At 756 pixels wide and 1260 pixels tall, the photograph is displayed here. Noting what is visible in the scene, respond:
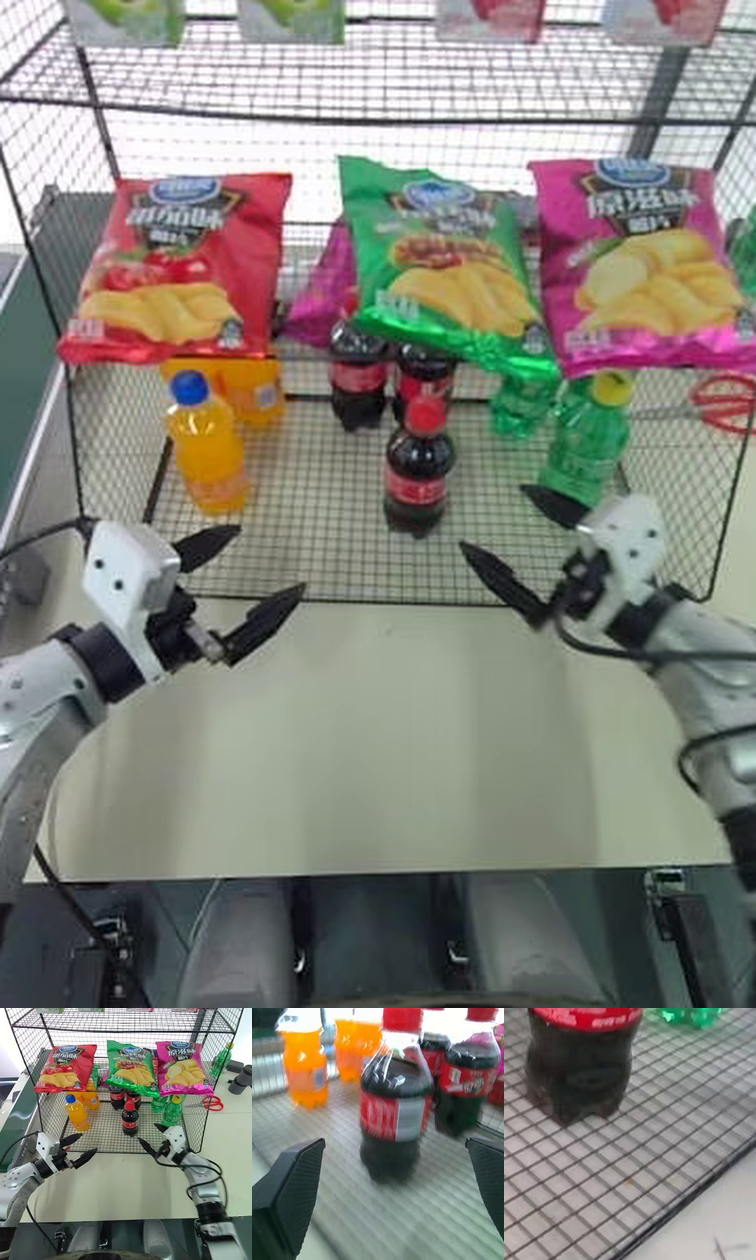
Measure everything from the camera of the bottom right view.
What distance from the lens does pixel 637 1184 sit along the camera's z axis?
0.264 m

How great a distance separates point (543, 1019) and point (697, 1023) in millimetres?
178

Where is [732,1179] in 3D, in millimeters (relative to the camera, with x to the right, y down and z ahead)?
(54, 24, 280)

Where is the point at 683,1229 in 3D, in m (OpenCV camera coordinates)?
(0.025, 0.046, 0.249)

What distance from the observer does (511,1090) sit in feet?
0.990

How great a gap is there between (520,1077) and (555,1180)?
0.090 m

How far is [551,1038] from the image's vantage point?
0.250 meters

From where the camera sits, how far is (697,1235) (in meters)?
0.247

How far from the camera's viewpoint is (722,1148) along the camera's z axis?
297mm

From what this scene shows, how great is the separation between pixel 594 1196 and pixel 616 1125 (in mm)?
58

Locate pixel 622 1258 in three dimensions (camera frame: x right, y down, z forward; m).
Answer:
(-0.004, 0.056, 0.228)

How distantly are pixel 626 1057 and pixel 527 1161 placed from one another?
0.262 feet

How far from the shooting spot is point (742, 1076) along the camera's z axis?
360mm

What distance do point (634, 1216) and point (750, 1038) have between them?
0.214 meters

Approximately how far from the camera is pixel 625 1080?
0.952 feet

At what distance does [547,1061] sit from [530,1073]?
21 mm

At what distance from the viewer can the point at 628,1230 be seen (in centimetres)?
24.1

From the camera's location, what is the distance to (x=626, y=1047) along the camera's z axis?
27.1 centimetres
